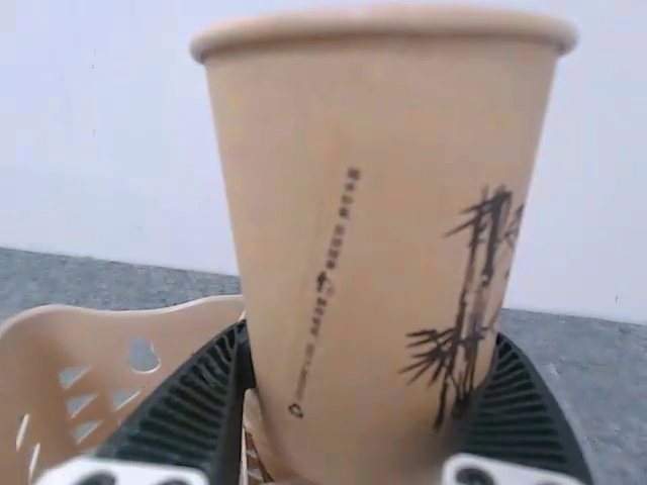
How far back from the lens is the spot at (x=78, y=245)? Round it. around 42 centimeters
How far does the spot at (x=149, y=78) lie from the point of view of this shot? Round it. around 34 centimeters
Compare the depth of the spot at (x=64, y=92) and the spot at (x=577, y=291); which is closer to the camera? the spot at (x=64, y=92)
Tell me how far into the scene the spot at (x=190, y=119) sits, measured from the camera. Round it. around 36 centimeters
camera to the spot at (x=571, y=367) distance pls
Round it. around 36 centimeters
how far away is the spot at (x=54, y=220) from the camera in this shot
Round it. around 41 centimeters
